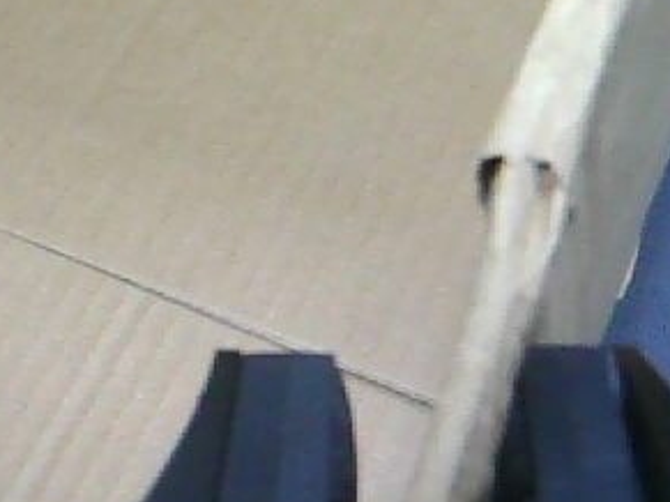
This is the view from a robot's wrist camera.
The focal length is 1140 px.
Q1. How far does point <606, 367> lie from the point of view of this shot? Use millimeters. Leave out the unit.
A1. 103

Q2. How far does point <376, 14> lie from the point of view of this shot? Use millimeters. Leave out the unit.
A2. 340

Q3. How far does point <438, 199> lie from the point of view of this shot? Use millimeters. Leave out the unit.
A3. 313

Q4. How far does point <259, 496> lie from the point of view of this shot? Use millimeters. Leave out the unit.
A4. 88

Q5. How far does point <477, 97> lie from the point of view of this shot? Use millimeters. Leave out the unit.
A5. 325

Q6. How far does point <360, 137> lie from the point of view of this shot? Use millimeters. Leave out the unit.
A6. 323

